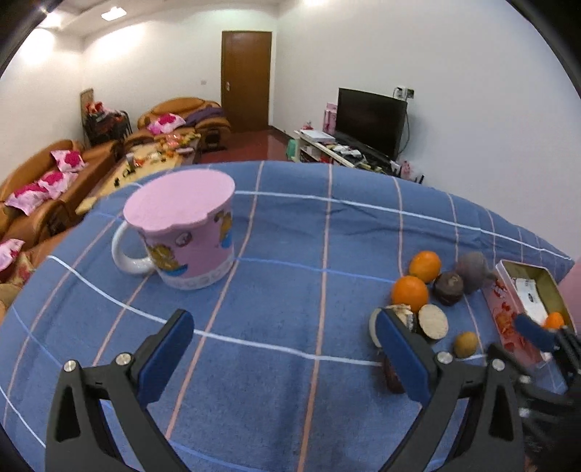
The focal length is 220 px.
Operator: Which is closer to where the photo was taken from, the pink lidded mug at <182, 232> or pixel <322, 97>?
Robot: The pink lidded mug at <182, 232> is the nearer one.
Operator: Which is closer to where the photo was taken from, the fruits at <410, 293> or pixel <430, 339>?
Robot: Pixel <430, 339> is the nearer one.
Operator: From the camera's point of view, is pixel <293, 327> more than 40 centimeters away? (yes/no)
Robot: No.
